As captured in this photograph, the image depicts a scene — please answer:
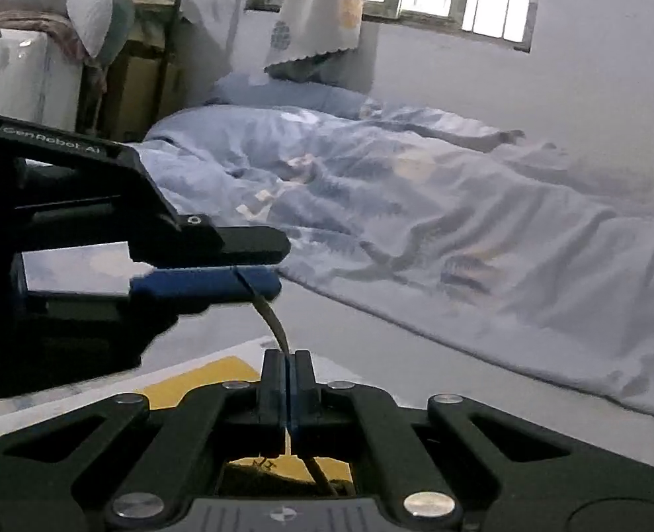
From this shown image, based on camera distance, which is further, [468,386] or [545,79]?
[545,79]

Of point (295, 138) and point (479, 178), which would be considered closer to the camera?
point (479, 178)

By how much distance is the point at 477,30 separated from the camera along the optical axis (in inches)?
52.17

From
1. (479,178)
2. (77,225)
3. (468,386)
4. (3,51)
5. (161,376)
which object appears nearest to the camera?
(77,225)

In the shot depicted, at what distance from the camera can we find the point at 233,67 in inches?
61.74

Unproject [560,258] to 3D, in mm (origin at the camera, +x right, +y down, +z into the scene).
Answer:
(373, -9, 728)

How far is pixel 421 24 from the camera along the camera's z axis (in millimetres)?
1337

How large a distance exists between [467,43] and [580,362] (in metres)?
1.01

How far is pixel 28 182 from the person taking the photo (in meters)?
0.14

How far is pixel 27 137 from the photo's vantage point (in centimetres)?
13.2

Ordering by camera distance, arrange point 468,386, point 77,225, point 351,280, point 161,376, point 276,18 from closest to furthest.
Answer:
1. point 77,225
2. point 161,376
3. point 468,386
4. point 351,280
5. point 276,18

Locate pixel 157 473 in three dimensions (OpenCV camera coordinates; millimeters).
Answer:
(-23, 30, 63)

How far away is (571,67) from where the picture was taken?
1127 mm

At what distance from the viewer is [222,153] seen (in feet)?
3.60

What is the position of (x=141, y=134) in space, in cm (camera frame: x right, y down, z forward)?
(-60.4, -43.1, 150.7)

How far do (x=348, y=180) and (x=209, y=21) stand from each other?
1083mm

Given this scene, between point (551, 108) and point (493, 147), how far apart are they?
0.882 ft

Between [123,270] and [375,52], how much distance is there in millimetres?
1106

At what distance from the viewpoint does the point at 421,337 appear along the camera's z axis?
0.56 m

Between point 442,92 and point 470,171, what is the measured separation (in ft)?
1.76

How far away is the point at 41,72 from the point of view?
3.619ft

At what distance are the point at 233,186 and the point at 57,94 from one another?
736 millimetres

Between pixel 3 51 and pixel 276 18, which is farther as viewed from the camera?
pixel 276 18
